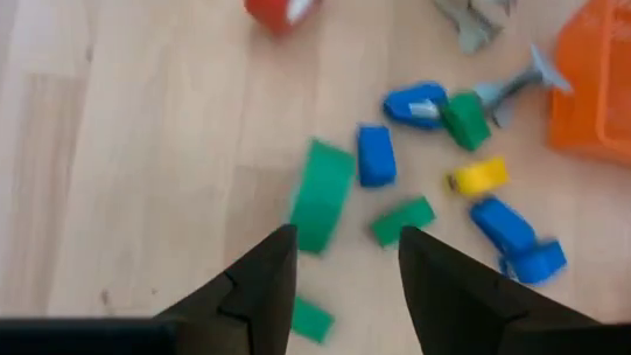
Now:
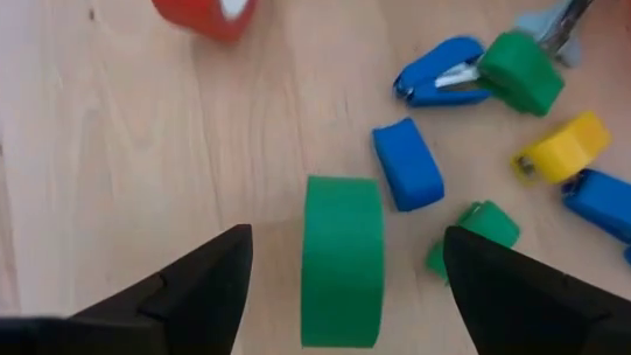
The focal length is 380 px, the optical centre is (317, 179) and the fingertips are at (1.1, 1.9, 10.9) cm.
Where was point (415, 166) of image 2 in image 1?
[381, 159]
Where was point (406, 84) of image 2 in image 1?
[391, 104]
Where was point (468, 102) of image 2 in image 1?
[425, 126]
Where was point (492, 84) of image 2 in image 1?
[446, 121]
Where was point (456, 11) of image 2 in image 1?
[436, 65]
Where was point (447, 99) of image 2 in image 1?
[413, 120]
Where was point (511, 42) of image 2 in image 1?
[464, 97]
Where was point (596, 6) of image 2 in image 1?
[526, 94]
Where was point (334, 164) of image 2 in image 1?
[326, 140]
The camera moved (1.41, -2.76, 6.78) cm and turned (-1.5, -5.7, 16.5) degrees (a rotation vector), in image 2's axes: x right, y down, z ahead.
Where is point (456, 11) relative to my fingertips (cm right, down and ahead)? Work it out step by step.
Same point in image 1: (436, 65)
Lens distortion: small
Without the rotation = (436, 65) rotated by (1.5, 5.7, -16.5) degrees = (439, 14)
Parallax in x = 439 - 456 = -17 px
Pixels from centre = 439 - 317 = 122 px
Depth = (focal length * move right - pixels from centre * move ahead) / parallax = (380 * 1.41 - 122 * 6.78) / (-17) = (535.8 - 827.16) / (-17) = -291.36 / (-17) = 17.1 cm
Right of the camera = (x - centre x) * depth / focal length = (456 - 317) * 17.1 / 380 = 6.3 cm
Down from the camera = (y - centre y) * depth / focal length = (11 - 179) * 17.1 / 380 = -7.6 cm
From the fingertips = (right, down, depth) - fingertips = (6.3, -7.6, 17.1) - (1.1, 1.9, 10.9) = (5.2, -9.5, 6.2) cm
Would the fingertips close on that exact spot? no
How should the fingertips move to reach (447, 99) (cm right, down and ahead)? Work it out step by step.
Same point in image 1: (413, 120)
Lens distortion: small
Without the rotation = (413, 120) rotated by (1.5, 5.7, -16.5) degrees = (431, 77)
Parallax in y = 77 - 99 = -22 px
Pixels from centre = 77 - 179 = -102 px
Depth = (focal length * move down - pixels from centre * move ahead) / parallax = (380 * (-2.76) - (-102) * 6.78) / (-22) = (-1048.8 - (-691.56)) / (-22) = -357.24 / (-22) = 16.2 cm
Right of the camera = (x - centre x) * depth / focal length = (447 - 317) * 16.2 / 380 = 5.5 cm
Down from the camera = (y - centre y) * depth / focal length = (99 - 179) * 16.2 / 380 = -3.4 cm
From the fingertips = (right, down, depth) - fingertips = (5.5, -3.4, 16.2) - (1.1, 1.9, 10.9) = (4.4, -5.3, 5.3) cm
Would the fingertips close on that exact spot? no
